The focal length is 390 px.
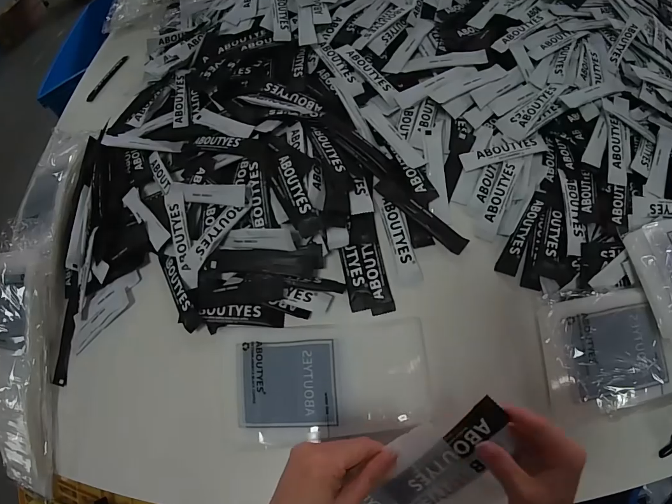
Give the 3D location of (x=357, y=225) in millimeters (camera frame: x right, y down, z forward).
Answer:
(23, -29, 419)

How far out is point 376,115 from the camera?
474 mm

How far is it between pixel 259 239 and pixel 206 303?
90 mm

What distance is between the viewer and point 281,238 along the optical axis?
41.1cm

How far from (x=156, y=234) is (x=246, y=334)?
166 mm

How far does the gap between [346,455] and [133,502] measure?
15.77 inches

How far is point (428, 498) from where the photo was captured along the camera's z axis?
0.843ft

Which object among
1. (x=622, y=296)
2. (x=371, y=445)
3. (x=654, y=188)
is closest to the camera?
(x=371, y=445)

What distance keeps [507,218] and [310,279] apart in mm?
229

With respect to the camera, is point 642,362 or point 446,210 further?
point 446,210

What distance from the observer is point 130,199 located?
0.473 meters

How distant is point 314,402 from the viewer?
359mm

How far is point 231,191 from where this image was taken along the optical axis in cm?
43.3

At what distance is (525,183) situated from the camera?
42.0cm

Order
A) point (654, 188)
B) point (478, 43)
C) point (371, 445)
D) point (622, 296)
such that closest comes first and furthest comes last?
point (371, 445) < point (622, 296) < point (654, 188) < point (478, 43)

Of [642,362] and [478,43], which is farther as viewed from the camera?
[478,43]

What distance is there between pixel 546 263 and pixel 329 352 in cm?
25.0

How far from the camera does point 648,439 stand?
28.7 centimetres

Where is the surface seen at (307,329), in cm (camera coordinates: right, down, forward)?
(-3.1, 7.8, 39.4)

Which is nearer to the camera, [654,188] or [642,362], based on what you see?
[642,362]

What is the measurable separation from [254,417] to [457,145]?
0.388m

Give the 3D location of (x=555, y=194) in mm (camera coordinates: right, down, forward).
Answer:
(257, -74, 409)

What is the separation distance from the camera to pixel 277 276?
1.322 feet
